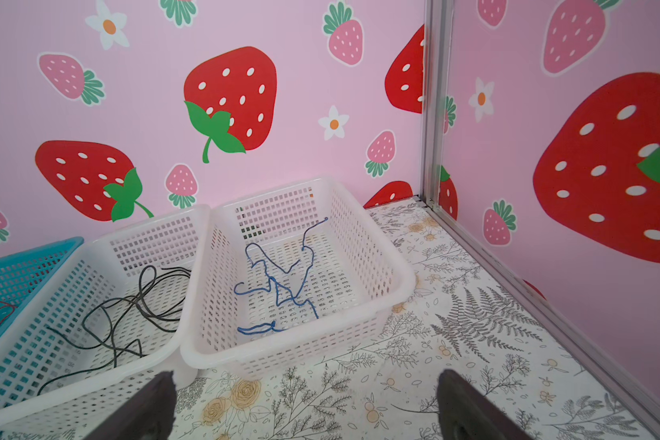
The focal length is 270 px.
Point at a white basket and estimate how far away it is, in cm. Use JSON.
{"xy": [360, 274], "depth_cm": 41.9}
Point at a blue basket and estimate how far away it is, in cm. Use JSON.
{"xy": [8, 279], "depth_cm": 55.8}
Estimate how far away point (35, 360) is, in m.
0.365
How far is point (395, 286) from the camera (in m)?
0.309
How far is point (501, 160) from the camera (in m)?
0.415
